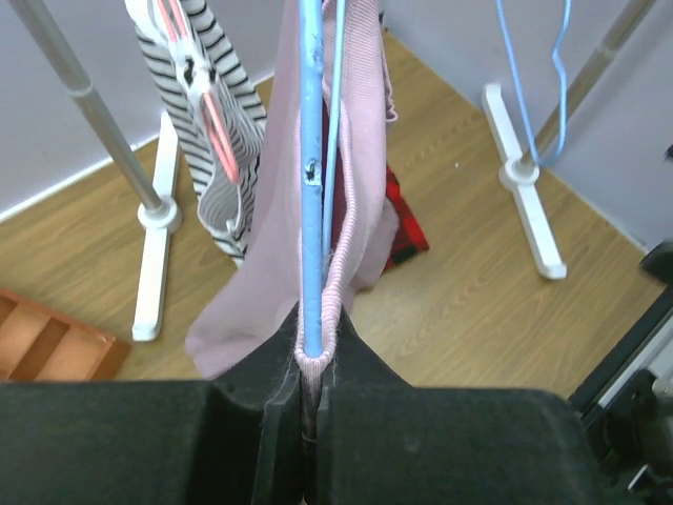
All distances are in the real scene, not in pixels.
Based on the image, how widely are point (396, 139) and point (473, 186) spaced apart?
0.497 ft

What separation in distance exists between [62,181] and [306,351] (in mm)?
698

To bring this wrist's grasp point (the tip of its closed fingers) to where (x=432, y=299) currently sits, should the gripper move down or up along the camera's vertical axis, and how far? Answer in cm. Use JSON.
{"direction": "down", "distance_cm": 4.1}

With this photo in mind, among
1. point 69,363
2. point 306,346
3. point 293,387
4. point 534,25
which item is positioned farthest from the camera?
point 534,25

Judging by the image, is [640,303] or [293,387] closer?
[293,387]

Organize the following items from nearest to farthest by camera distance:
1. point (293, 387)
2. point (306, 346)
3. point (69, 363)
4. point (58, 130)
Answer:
point (293, 387)
point (306, 346)
point (69, 363)
point (58, 130)

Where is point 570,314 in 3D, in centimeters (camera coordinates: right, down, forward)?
(33.8, 8.2, 59.7)

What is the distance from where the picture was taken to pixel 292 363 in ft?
0.291

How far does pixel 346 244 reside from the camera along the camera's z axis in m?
0.127

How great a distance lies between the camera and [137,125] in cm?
65.7

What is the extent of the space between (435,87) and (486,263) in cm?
35.1

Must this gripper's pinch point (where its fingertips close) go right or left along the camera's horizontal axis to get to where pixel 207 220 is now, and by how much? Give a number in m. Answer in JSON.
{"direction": "left", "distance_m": 0.113}

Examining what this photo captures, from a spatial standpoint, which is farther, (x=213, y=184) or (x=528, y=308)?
(x=528, y=308)

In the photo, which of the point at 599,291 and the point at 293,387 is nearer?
the point at 293,387

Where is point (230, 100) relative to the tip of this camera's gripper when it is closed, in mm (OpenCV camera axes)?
(-122, -205, 337)

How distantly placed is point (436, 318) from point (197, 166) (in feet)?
1.301

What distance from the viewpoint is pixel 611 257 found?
0.638 metres

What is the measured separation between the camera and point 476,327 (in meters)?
0.581

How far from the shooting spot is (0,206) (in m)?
0.599

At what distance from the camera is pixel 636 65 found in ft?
1.798

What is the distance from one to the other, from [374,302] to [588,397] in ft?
1.035

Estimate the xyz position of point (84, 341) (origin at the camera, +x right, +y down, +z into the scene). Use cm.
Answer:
(-33.3, 11.0, 53.4)

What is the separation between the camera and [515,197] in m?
0.665

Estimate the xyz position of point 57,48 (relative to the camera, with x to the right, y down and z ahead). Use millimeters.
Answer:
(-236, -175, 341)

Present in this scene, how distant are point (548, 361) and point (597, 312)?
0.375 feet

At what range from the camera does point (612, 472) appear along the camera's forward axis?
1.672 feet

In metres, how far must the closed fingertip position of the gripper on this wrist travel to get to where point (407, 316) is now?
0.449
